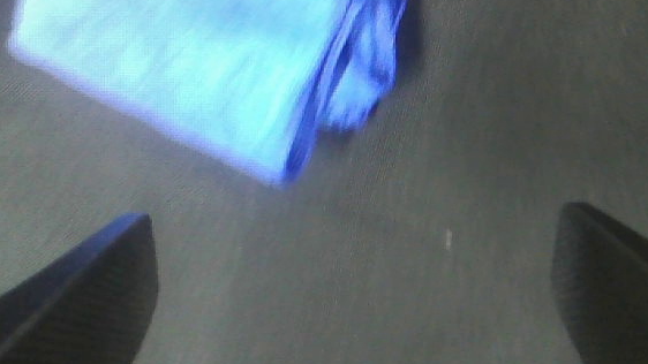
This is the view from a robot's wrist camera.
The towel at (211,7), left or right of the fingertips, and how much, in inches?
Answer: Should be 2.2 inches left.
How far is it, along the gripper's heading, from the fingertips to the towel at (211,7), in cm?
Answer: Something like 14.0 centimeters.
